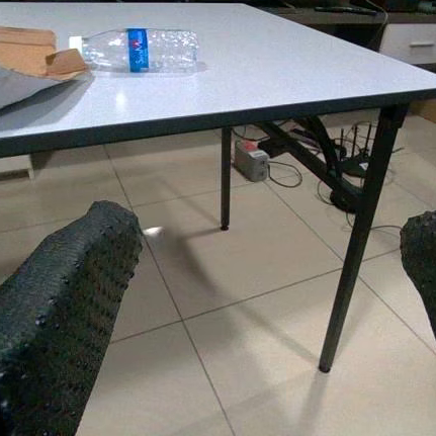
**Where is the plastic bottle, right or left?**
left

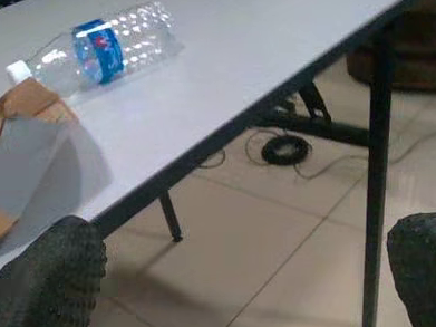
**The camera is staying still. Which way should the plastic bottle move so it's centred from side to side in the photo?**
right

